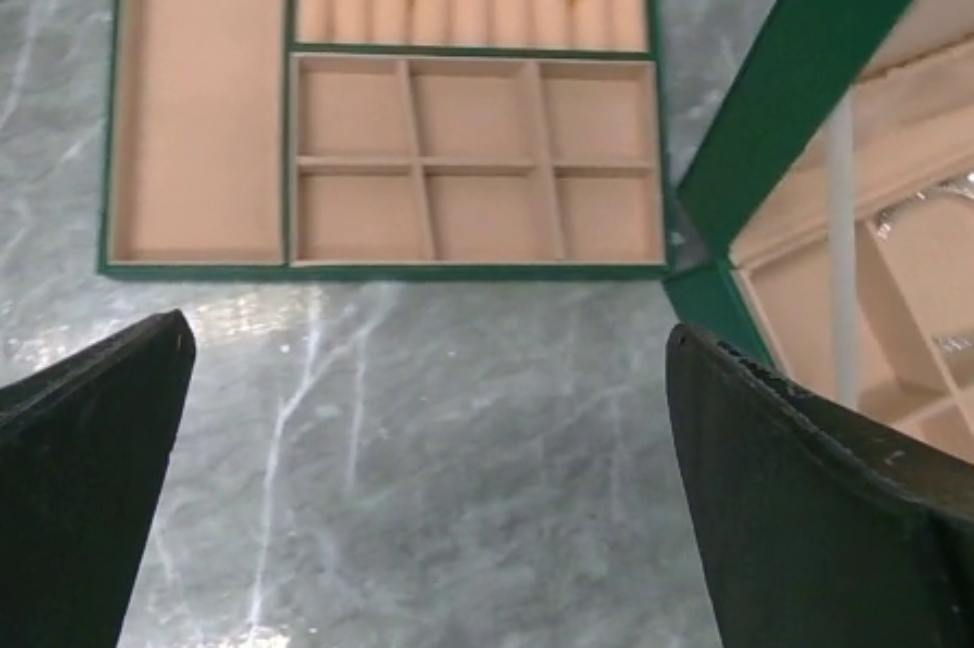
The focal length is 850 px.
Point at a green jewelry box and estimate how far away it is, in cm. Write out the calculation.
Location: (370, 85)
Edge pixels: (111, 79), (659, 95)
Size in pixels = sqrt((659 - 111)**2 + (95 - 79)**2) = 548 px
Physical size ~ 21.9 cm
Depth = focal length * physical size / size in pixels = 850 * 21.9 / 548 = 34.0 cm
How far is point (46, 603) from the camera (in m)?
0.100
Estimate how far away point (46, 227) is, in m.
0.328
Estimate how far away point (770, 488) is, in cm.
9.9
